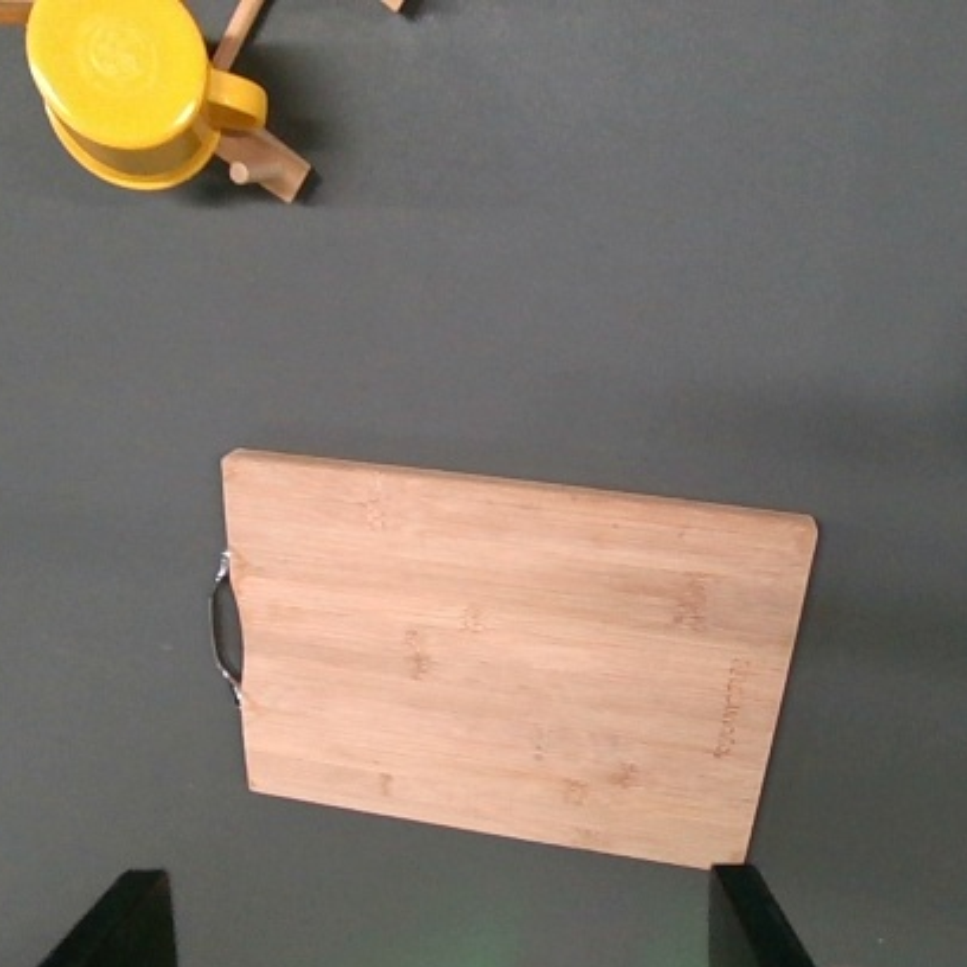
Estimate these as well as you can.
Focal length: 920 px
Prompt: How far ahead of the fingertips, along the approach axis, is the cutting board @ (x=515, y=693)? Tell me briefly.
Response: Around 38.4 cm to go.

Prompt: left or right of the gripper, the cutting board @ (x=515, y=693)? Tell me briefly.
Response: Should be right.

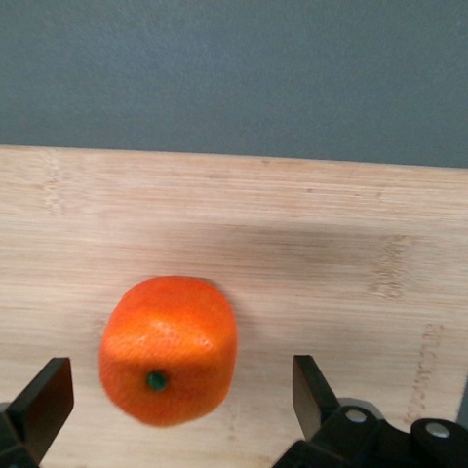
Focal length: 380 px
Prompt: How far ahead of the fingertips, along the approach axis, is the board @ (x=331, y=254)? Tell me briefly.
Response: Around 4.2 cm to go.

Prompt: left or right of the gripper, the board @ (x=331, y=254)? Tell me briefly.
Response: Should be right.

